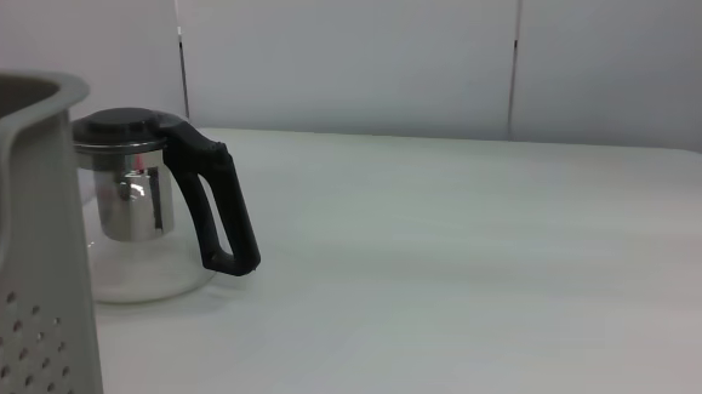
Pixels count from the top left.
Along whichever side is longest, how long is the black handle?
[a] 109 mm
[b] 237 mm
a
How far does the black handle lie from the point of view of this shot?
[a] 946 mm
[b] 468 mm
b
